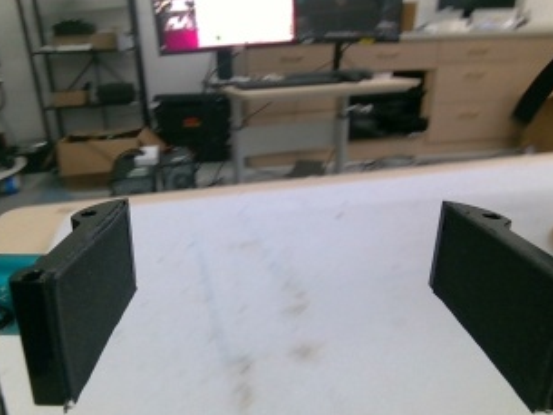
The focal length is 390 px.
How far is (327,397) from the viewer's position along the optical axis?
19.9cm

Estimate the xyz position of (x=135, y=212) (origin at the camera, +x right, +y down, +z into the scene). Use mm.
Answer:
(-154, 6, 415)

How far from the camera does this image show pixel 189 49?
63.78 inches

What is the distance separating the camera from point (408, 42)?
2.689 meters

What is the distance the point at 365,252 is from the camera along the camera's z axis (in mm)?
341

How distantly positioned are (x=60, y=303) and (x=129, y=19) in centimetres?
318.8

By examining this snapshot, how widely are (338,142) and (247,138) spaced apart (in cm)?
48.1

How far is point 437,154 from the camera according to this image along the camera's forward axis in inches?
119.46

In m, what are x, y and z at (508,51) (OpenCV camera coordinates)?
(1.635, -1.106, 2.895)

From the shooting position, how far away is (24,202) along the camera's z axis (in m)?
2.046

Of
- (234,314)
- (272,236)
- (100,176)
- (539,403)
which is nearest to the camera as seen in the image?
(539,403)

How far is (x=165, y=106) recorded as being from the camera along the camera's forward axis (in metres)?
2.568

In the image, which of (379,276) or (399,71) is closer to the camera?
(379,276)

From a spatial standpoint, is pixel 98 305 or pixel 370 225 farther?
pixel 370 225

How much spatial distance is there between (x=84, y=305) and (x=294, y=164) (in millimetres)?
2664

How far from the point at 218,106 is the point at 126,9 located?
104.3 cm

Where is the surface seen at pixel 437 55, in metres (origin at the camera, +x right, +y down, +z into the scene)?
(1.100, -1.047, 2.770)

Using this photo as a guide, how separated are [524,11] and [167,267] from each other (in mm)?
3767

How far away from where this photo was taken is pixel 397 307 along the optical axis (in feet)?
0.888

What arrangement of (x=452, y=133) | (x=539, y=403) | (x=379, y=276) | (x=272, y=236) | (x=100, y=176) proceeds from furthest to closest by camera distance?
1. (x=452, y=133)
2. (x=100, y=176)
3. (x=272, y=236)
4. (x=379, y=276)
5. (x=539, y=403)

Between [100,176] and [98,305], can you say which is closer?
[98,305]

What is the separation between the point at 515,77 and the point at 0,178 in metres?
3.492

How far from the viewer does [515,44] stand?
2.892 meters
